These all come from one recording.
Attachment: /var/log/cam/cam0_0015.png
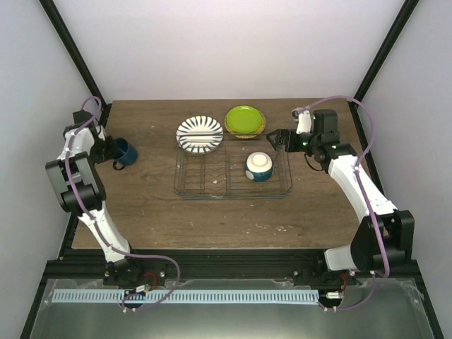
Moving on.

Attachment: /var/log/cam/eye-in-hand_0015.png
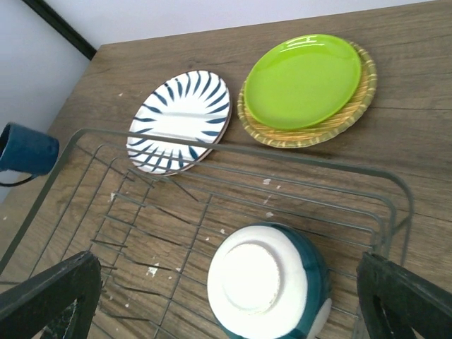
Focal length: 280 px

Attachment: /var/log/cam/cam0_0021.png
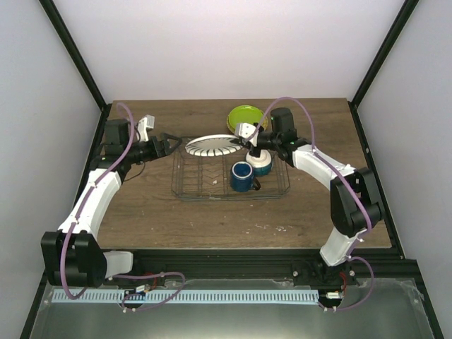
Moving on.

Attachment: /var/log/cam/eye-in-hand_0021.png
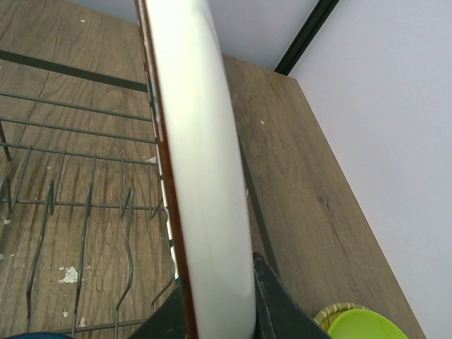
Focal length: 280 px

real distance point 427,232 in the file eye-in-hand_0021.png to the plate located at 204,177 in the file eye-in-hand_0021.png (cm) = 46.5
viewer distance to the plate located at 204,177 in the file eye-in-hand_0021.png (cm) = 5.2
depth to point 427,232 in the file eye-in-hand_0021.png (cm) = 39.6
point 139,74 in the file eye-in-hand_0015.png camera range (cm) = 60.3
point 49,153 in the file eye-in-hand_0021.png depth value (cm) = 30.6
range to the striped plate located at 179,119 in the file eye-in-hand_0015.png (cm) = 46.8
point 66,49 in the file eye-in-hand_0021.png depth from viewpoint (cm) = 41.8
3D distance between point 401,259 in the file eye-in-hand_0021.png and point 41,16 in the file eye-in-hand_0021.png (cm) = 69.0
